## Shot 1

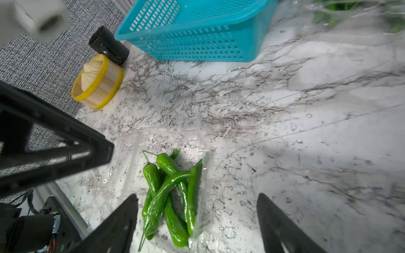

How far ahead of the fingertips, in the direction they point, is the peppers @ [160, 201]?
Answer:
6.6 centimetres
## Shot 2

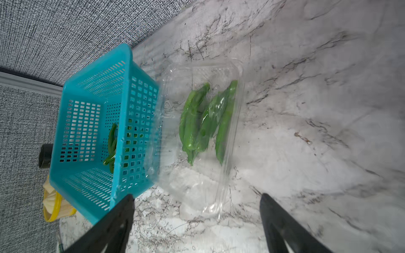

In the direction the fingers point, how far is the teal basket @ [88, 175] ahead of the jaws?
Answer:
20.2 centimetres
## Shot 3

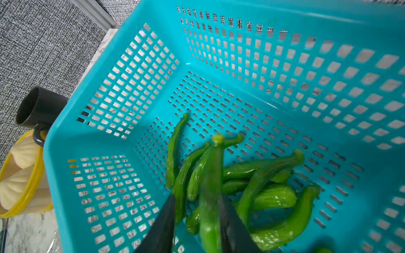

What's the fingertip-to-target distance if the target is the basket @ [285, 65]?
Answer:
14.2 centimetres
